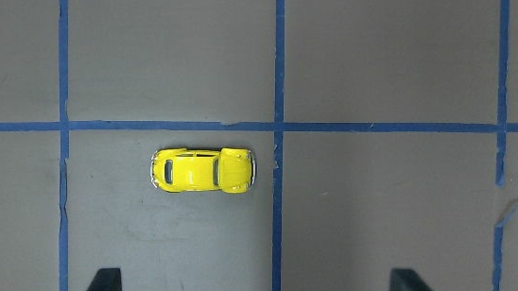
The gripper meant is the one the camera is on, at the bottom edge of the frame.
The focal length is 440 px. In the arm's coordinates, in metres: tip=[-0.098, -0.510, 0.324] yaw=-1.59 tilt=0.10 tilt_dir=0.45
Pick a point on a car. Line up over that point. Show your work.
Car: at (203, 171)
Spot straight below the gripper: (242, 169)
Error right in the picture ≈ -0.041 m
Error up in the picture ≈ -0.001 m
Picture right, in the arm's axes = (cos(yaw), sin(yaw)) = (cos(-1.59), sin(-1.59)) = (-0.019, -1.000)
Picture up, in the arm's axes = (-sin(yaw), cos(yaw)) = (1.000, -0.019)
Move = error right * picture right + error up * picture up = -0.041 * (-0.019, -1.000) + (-0.001) * (1.000, -0.019) = (0.000, 0.041) m
Goal = tip + move = (-0.098, -0.510) + (0.000, 0.041) = (-0.098, -0.469) m
Distance to move = sqrt(0.000^2 + 0.041^2) = 0.041 m
Lined up before the move (within 0.02 m)? 0.041 >= 0.02, so no
